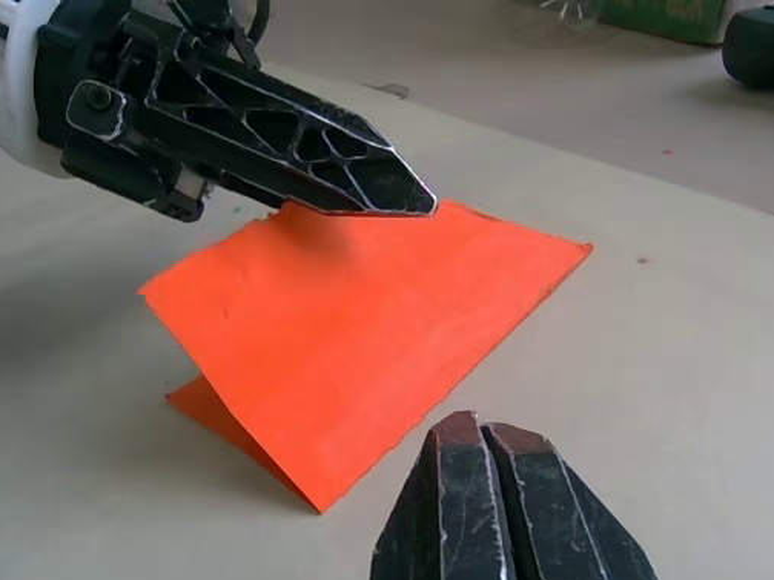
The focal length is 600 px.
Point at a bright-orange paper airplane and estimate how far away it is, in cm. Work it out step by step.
Pixel: (329, 329)
Endpoints: (274, 216), (447, 392)
Size in pixels = √((447 - 274)² + (392 - 216)²) = 247 px
True size ≈ 7.4 cm
Distance = focal length × true size / size in pixels = 600 × 7.4 / 247 = 18.0 cm
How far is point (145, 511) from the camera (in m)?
0.157
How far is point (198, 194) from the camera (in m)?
0.186
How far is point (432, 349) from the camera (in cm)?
18.7
